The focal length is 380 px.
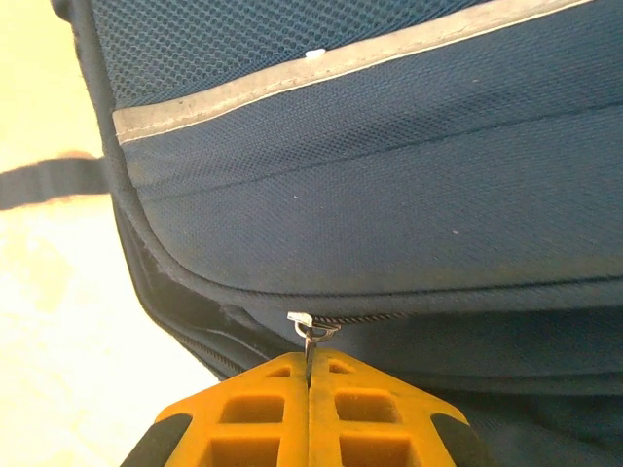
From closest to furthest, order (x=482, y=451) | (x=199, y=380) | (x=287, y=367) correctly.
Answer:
1. (x=482, y=451)
2. (x=287, y=367)
3. (x=199, y=380)

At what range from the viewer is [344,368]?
0.270 ft

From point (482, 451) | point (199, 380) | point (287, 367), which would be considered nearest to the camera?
point (482, 451)

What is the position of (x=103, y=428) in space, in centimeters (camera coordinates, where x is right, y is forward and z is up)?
(-11.9, 22.1, -11.5)

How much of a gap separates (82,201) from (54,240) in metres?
0.034

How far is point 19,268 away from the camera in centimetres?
25.2

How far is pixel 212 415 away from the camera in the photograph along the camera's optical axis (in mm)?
64

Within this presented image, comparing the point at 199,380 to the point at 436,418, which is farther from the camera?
the point at 199,380

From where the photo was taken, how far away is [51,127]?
0.804 feet

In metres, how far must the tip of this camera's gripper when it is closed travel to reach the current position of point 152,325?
0.146

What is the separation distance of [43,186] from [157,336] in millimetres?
129

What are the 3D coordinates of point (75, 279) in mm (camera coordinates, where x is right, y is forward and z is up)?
(-143, 233, -30)

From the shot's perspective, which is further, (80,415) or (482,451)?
(80,415)

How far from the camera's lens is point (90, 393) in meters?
0.226

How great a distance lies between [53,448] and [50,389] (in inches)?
1.38

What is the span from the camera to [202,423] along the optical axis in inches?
2.40

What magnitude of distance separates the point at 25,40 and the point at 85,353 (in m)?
0.212

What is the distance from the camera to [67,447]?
0.231 metres

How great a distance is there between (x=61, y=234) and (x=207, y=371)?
131 mm

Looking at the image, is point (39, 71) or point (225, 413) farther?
point (39, 71)

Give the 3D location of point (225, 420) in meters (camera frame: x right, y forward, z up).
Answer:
(-0.015, 0.067, -0.033)

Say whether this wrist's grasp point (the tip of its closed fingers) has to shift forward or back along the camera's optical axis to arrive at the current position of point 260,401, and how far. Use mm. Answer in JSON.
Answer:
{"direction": "back", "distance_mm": 21}

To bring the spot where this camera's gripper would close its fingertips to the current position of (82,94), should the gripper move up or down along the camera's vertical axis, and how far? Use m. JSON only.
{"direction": "up", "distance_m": 0.118}

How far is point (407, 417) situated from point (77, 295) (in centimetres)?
23.1

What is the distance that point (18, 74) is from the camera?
25.9 centimetres

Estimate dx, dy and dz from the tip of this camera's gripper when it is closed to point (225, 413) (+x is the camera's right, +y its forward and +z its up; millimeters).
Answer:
(-16, -26, 2)

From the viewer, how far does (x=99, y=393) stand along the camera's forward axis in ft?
0.732
